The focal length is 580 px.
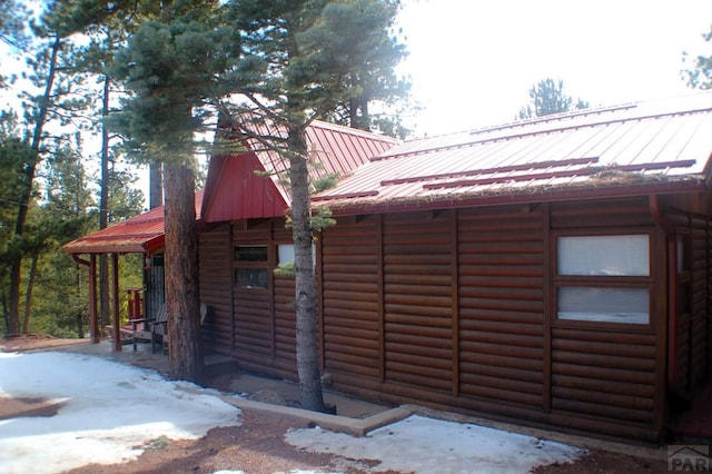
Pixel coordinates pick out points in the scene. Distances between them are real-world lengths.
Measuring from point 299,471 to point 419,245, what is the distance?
3227mm

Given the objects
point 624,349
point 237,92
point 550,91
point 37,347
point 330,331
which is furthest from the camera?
point 550,91

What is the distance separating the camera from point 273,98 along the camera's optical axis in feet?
22.0

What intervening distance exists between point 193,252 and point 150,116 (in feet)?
12.1

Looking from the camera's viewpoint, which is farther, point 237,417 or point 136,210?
point 136,210

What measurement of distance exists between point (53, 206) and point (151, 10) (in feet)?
84.6

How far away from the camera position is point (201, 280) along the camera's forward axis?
11500 millimetres

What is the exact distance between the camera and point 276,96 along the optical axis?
667 centimetres

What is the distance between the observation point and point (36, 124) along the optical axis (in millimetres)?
19031

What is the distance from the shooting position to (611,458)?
16.6 feet

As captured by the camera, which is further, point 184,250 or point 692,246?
point 184,250

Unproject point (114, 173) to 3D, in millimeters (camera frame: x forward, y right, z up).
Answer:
(26734, -11203, 2962)

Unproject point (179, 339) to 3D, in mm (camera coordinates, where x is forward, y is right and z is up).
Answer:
(9453, -2887, -1685)

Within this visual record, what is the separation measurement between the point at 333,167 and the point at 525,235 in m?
4.30

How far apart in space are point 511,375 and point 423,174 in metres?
2.85

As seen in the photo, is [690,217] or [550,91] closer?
[690,217]

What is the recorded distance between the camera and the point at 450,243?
22.5 ft

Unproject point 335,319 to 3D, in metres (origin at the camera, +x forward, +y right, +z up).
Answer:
(8.41, -0.30, -1.21)

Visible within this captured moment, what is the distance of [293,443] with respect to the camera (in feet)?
18.6

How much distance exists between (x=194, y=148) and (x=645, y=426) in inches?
227

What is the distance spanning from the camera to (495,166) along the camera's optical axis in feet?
22.5

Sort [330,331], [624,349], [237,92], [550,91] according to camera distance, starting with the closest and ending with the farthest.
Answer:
[624,349] → [237,92] → [330,331] → [550,91]

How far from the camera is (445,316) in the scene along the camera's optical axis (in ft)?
22.8
